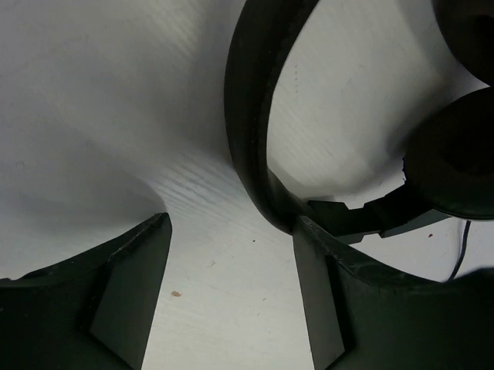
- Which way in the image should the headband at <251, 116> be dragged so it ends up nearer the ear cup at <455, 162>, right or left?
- Right.
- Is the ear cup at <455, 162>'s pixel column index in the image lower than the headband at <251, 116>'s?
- No.
